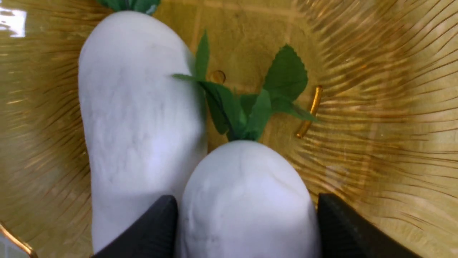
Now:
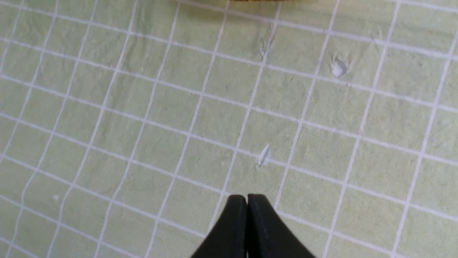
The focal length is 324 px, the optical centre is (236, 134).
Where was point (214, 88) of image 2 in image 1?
out of view
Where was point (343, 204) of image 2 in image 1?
out of view
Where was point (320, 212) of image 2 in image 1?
out of view
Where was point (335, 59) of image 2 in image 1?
out of view
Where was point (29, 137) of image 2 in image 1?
out of view
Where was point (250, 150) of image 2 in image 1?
out of view
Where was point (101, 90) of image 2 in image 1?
out of view
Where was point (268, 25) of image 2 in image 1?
out of view
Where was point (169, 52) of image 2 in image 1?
out of view
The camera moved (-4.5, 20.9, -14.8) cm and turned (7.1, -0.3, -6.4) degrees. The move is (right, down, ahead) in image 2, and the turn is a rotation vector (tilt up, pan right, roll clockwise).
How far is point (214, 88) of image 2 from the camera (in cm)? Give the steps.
In image 1: out of view, so can't triangulate
Depth ≈ 31.1 cm
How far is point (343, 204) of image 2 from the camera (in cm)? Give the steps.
In image 1: out of view, so can't triangulate
Depth ≈ 27.3 cm
